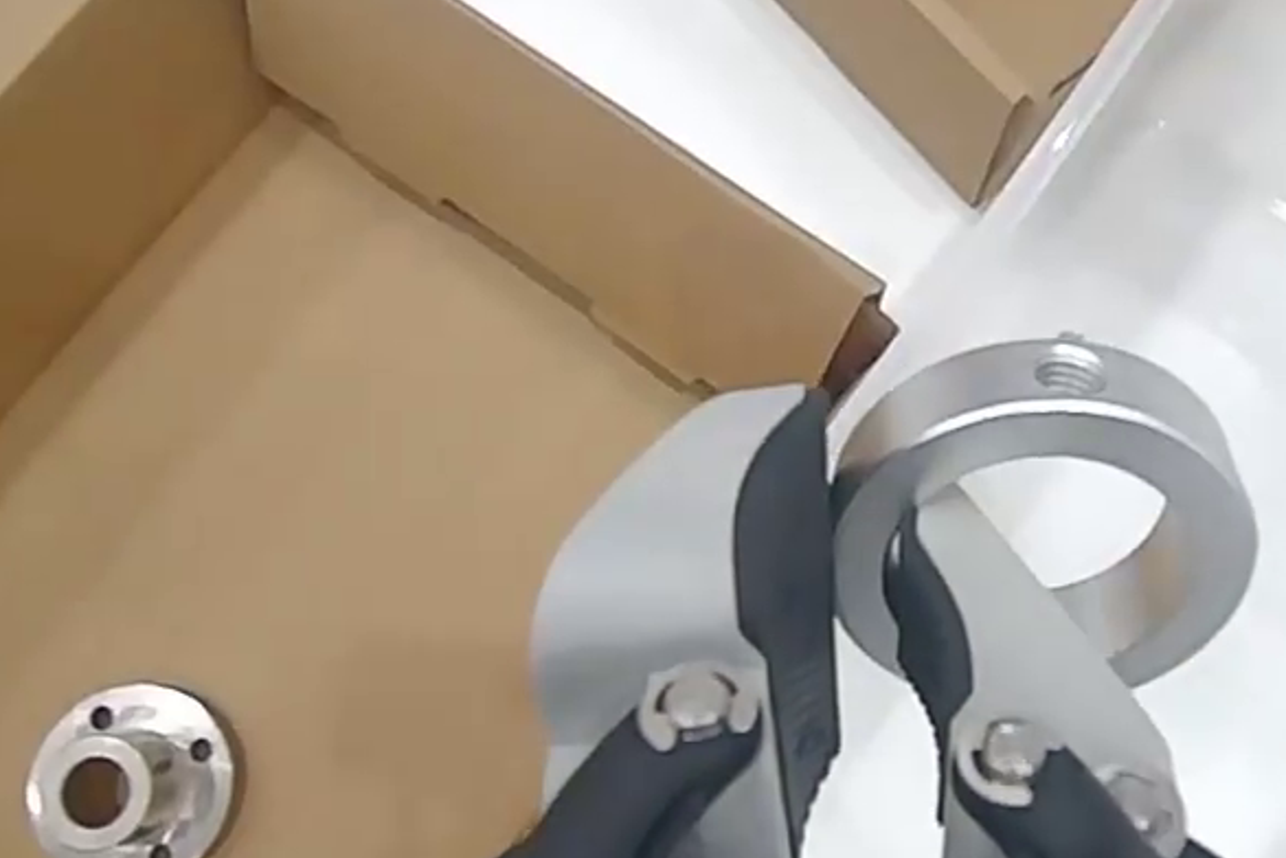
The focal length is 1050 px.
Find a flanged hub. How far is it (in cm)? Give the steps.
Position in the image: (121, 784)
Edge pixels: (25, 788), (235, 788)
Size in the image = 235 - 25 = 210 px
Real size ≈ 5.4 cm
Distance = focal length × real size / size in the image = 1050 × 5.4 / 210 = 27.0 cm
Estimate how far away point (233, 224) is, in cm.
33.0
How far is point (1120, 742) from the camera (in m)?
0.096
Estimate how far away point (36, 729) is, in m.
0.301
